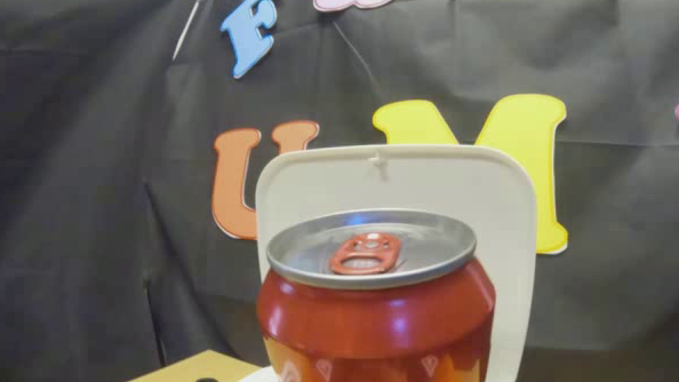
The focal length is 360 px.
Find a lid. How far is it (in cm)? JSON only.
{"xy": [357, 249], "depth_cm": 9.0}
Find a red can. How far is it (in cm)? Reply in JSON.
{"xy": [376, 297], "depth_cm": 7.7}
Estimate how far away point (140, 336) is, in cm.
90.1
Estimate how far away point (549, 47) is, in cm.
52.6
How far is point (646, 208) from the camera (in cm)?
46.6
